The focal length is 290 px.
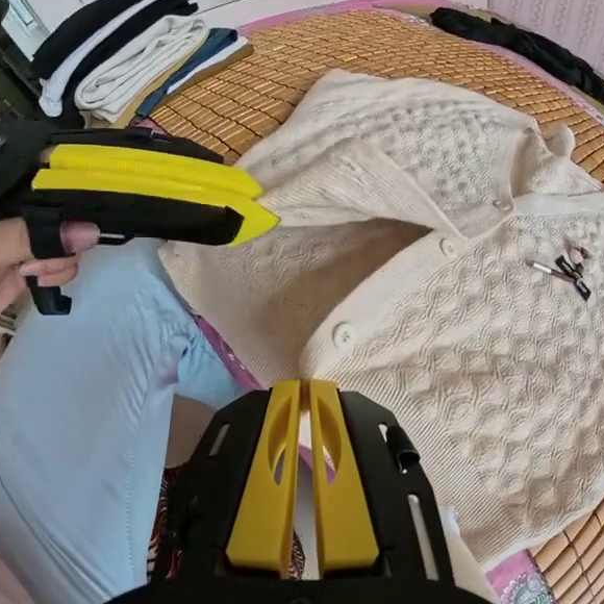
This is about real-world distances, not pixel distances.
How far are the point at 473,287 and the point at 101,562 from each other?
390 millimetres

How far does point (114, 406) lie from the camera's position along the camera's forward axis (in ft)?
0.718

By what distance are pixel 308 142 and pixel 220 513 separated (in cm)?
37.9

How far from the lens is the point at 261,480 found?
6.6 cm

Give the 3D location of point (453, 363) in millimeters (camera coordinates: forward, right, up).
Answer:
(213, 122, -44)

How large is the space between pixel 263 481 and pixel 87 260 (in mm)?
321

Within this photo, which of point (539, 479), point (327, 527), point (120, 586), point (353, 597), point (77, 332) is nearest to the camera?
point (353, 597)

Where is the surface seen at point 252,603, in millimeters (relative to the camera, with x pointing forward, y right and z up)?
(32, -9, -51)

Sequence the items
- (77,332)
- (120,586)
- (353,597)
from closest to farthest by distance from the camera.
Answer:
(353,597) → (120,586) → (77,332)

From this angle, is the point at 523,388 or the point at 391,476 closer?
the point at 391,476

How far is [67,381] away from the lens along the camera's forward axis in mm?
197

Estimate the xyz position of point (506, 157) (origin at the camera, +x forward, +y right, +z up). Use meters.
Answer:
(0.336, 0.275, 0.219)

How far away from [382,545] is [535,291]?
0.297 metres

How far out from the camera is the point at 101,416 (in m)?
0.205

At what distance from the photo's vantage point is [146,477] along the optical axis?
0.221 metres

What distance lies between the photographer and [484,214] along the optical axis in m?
0.281

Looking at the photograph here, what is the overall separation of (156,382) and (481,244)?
35.8cm

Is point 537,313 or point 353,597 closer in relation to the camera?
point 353,597

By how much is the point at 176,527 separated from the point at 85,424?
212 mm

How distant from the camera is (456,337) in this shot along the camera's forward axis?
0.222m

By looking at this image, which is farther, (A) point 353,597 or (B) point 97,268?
(B) point 97,268

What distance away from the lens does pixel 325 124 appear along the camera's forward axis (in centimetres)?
35.1

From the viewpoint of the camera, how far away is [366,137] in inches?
13.37
